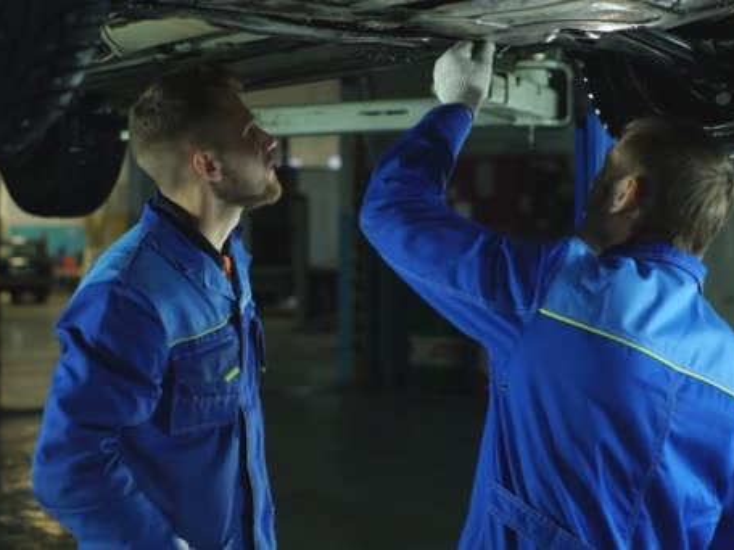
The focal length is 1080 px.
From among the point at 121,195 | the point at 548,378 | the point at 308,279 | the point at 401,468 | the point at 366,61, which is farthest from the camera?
the point at 121,195

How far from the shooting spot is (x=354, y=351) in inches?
339

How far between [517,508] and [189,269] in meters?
0.65

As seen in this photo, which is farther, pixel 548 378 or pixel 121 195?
pixel 121 195

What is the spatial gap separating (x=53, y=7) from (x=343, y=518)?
3.67m

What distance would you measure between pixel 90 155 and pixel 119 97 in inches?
8.7

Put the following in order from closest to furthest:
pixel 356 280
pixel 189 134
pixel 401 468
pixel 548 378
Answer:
pixel 548 378 → pixel 189 134 → pixel 401 468 → pixel 356 280

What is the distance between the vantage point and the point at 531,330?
5.09 ft

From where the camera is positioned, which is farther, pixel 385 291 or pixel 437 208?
pixel 385 291

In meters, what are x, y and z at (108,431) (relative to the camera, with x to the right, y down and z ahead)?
(-0.37, 0.23, 1.57)

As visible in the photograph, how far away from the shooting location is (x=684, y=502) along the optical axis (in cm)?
157

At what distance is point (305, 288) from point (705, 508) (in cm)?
1140

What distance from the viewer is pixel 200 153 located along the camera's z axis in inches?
72.4

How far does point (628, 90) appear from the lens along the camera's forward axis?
2429 millimetres

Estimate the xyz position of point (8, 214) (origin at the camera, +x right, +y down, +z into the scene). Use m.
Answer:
(-6.63, -1.12, 20.10)

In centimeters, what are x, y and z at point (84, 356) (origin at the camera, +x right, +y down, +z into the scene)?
(-41, 12, 158)

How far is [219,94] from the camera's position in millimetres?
1868

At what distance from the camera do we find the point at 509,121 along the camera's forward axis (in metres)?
3.08

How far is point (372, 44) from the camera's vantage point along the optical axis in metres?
2.20

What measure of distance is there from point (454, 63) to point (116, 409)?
2.77 feet

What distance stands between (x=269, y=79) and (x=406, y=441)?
3.76m

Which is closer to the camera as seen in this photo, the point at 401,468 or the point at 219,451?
the point at 219,451

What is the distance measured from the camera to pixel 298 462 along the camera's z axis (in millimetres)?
5863
